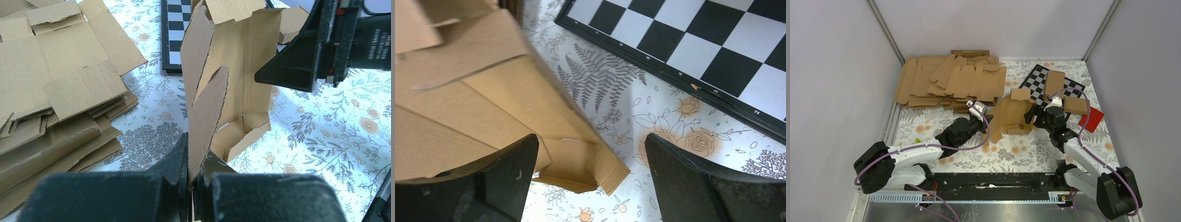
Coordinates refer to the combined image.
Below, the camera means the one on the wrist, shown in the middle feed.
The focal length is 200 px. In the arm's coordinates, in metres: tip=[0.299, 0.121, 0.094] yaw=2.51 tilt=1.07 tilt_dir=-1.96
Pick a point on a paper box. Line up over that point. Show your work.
Paper box: pixel (487, 97)
Going straight down, the gripper lands at: (624, 139)
Gap right in the image ≈ -0.102 m
Gap up in the image ≈ 0.039 m
Image right, in the arm's axes = (cos(yaw), sin(yaw)) = (cos(2.51), sin(2.51)) = (-0.807, 0.590)
Image up, in the arm's axes = (-sin(yaw), cos(yaw)) = (-0.590, -0.807)
Move = gap right × image right + gap up × image up = -0.102 × (-0.807, 0.590) + 0.039 × (-0.590, -0.807) = (0.059, -0.092) m
Goal = tip + move = (0.299, 0.121) + (0.059, -0.092) = (0.358, 0.029) m
Length of the move = √(0.059² + (-0.092)²) = 0.109 m
Lined up to begin with (within 0.02 m)? 0.109 ≥ 0.02, so no
